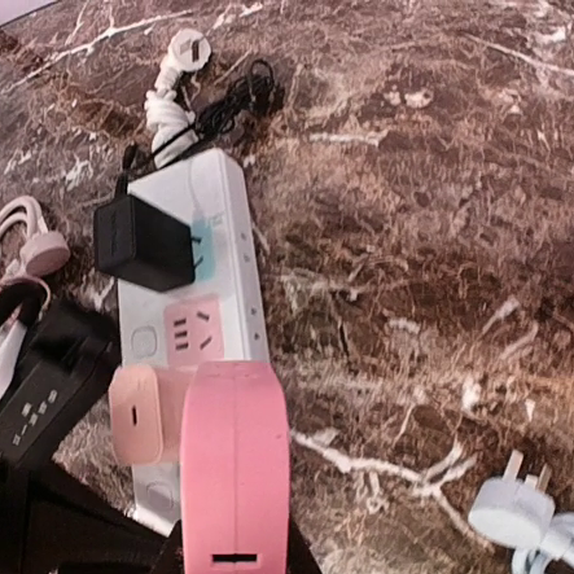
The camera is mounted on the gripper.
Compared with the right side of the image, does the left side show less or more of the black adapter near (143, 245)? more
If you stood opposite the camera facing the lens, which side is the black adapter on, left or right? right
